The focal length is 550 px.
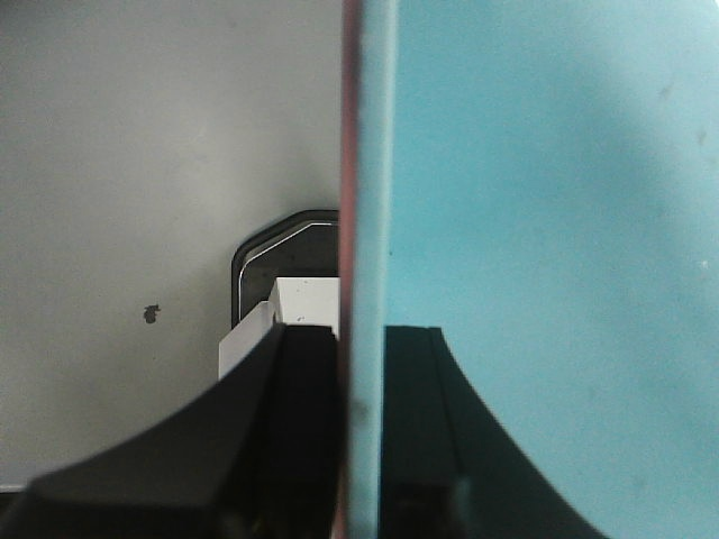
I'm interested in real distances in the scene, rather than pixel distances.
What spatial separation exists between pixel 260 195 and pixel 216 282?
177 millimetres

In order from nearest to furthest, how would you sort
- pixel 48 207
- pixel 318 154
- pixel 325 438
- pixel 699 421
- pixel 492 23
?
1. pixel 325 438
2. pixel 492 23
3. pixel 699 421
4. pixel 48 207
5. pixel 318 154

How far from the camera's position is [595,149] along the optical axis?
176 mm

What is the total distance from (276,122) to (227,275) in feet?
1.00

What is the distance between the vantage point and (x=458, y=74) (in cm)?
16.6

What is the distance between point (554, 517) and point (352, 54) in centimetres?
7.0

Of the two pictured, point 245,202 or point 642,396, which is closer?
point 642,396

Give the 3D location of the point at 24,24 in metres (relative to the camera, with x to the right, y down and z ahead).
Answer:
(-0.669, -0.456, 1.153)

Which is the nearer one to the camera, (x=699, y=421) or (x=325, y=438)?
(x=325, y=438)

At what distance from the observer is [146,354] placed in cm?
99.8

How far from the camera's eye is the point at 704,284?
0.626ft

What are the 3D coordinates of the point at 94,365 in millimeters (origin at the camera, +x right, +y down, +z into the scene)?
(-448, 217, 990)

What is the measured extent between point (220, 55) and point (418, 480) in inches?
49.52

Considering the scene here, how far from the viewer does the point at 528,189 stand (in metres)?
0.17

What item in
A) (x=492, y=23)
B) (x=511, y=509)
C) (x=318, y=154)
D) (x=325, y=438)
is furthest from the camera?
(x=318, y=154)

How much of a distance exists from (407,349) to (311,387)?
2.0cm

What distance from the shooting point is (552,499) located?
0.07 metres

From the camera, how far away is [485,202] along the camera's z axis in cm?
17.5

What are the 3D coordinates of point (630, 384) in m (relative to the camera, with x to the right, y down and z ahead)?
(0.098, 0.049, 0.191)

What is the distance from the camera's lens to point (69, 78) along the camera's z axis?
0.98 meters

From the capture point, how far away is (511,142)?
172 mm

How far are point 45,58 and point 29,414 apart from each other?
68.1 cm

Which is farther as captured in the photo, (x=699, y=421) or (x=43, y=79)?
(x=43, y=79)
